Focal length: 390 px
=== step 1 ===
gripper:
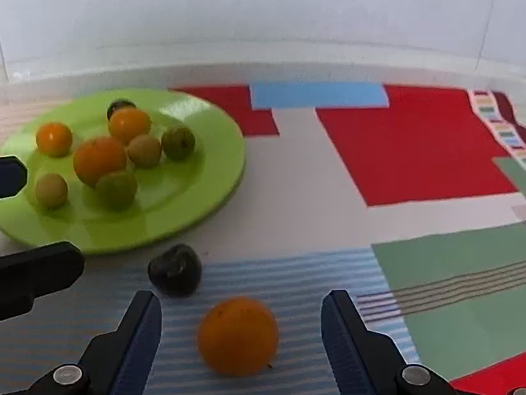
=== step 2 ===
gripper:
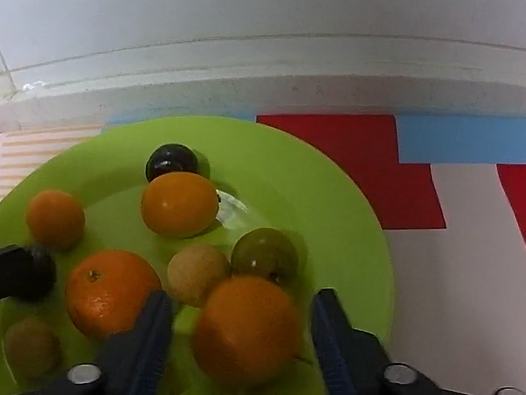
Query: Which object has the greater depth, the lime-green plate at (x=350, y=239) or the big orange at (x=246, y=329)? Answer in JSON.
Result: {"estimate": "lime-green plate"}
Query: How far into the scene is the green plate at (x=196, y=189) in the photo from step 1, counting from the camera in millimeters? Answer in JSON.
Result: {"estimate_mm": 279}
